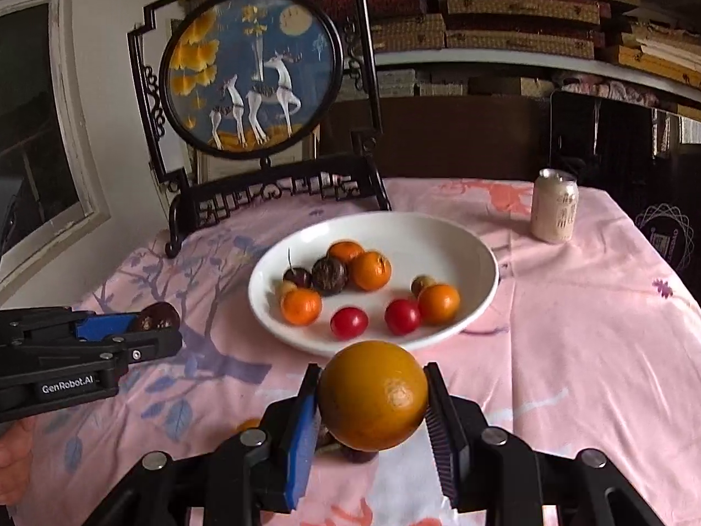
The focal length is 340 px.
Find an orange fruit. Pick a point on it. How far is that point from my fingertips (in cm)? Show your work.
Where the fingertips would meet: at (377, 380), depth ~ 12.9 cm
Orange fruit: at (371, 386), depth ~ 9.7 cm
Forward = object depth - fingertip depth = 9.7 - 12.9 = -3.2 cm
Right of the fingertips ~ -0.2 cm
Down from the fingertips ~ -0.7 cm
Total distance = sqrt(forward**2 + right**2 + down**2) = sqrt((-3.2)**2 + (-0.2)**2 + (-0.7)**2) = 3.3 cm
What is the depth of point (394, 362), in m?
0.103
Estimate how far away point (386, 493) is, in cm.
18.6
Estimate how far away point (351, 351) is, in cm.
10.7
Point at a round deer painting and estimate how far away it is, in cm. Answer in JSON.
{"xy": [251, 68], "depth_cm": 43.4}
